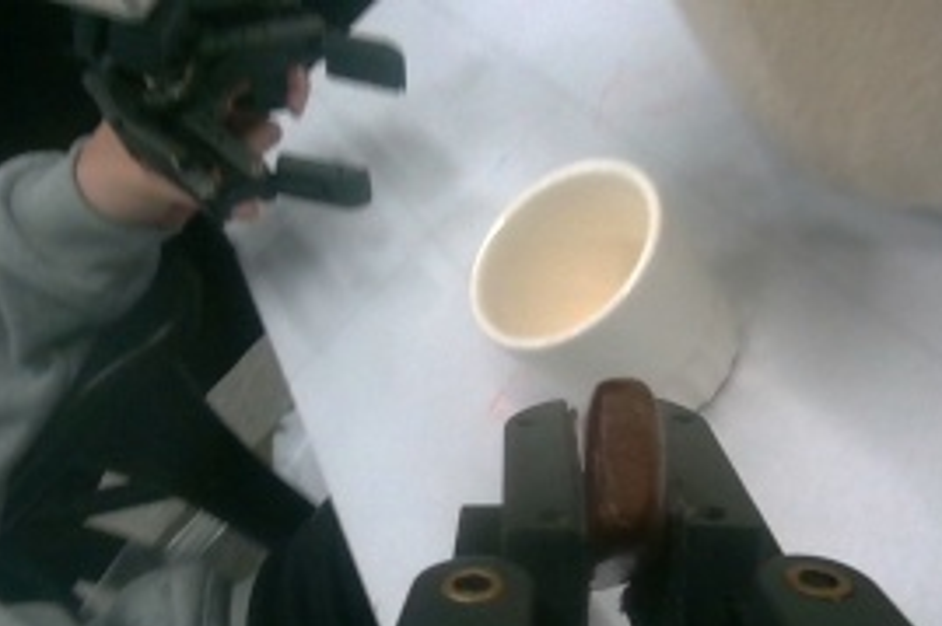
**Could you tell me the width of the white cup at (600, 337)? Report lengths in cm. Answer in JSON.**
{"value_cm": 5.2}

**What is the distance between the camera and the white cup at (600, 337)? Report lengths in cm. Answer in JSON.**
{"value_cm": 20.3}

